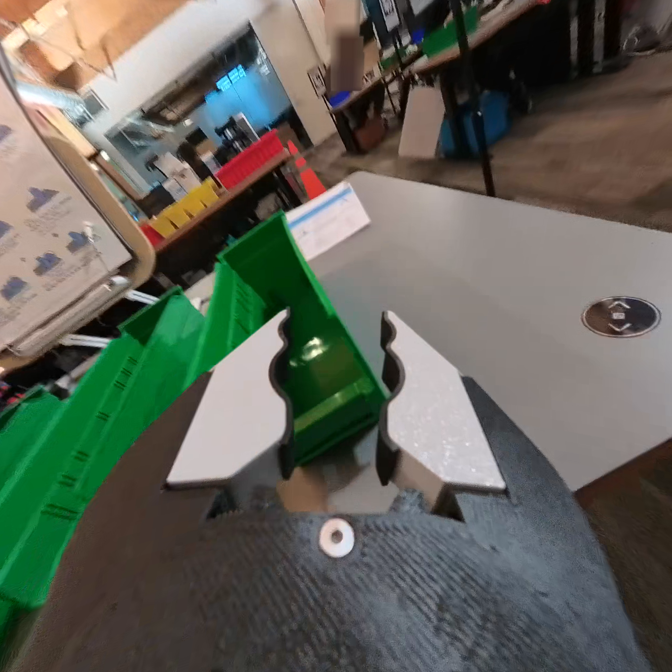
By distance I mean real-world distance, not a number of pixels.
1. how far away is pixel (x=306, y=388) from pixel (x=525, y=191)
About 72.8 inches.
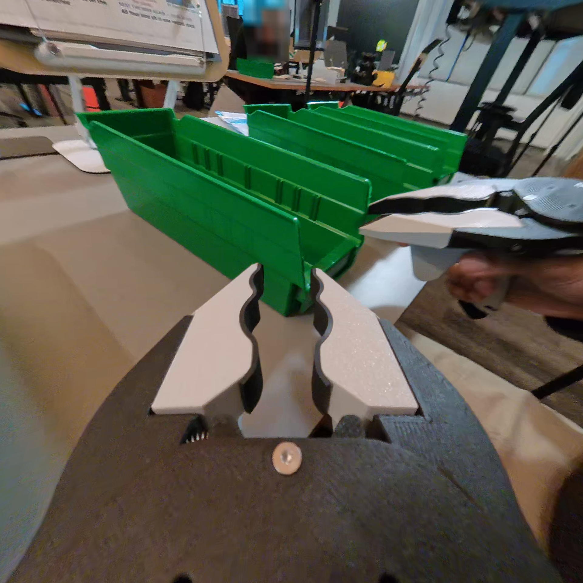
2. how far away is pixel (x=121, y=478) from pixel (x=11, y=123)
About 159.7 inches.
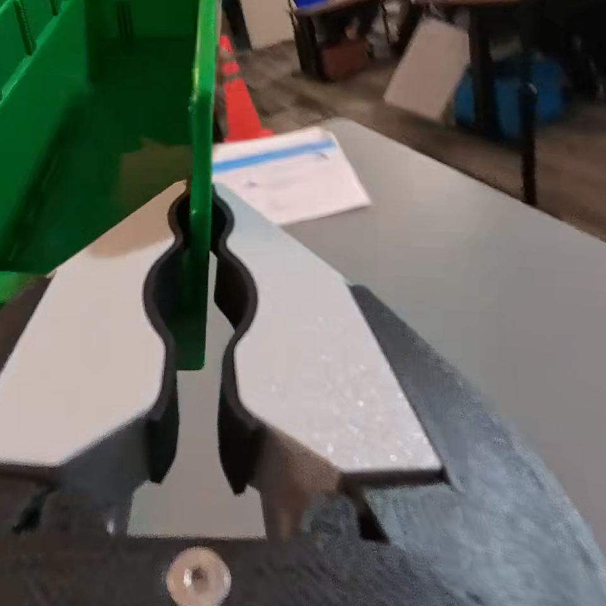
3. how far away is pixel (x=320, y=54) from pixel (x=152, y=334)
About 189.8 inches.
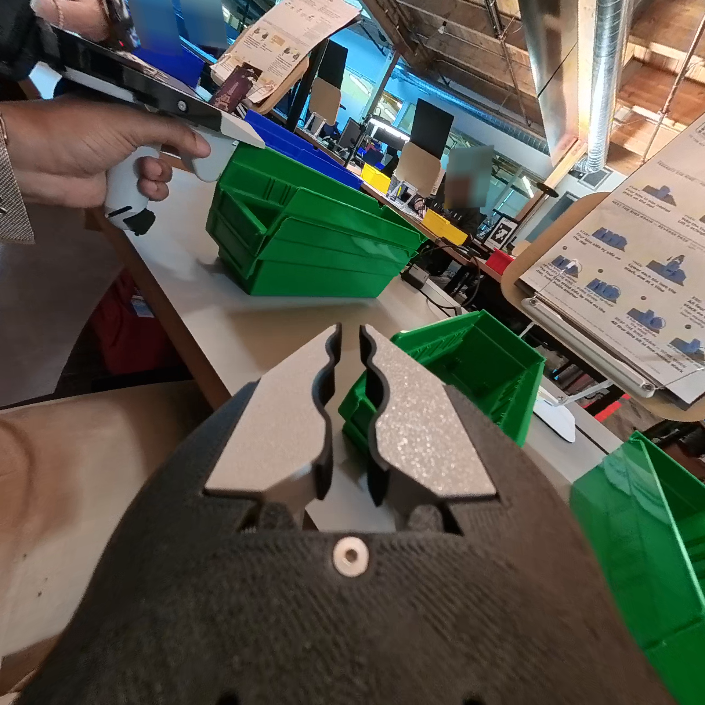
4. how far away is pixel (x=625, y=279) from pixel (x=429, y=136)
About 73.4 inches.
